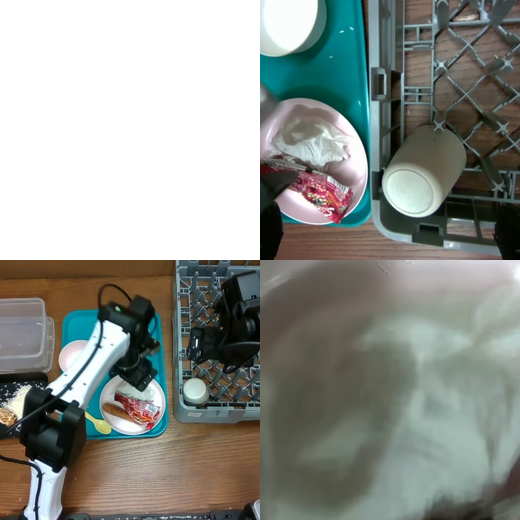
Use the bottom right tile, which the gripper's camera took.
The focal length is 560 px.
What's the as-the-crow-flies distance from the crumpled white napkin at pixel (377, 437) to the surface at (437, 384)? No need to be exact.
21 millimetres
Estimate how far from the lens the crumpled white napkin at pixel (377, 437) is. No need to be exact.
132 millimetres
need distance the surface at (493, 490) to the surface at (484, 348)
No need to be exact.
39 millimetres
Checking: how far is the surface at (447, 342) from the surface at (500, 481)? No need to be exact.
42 millimetres
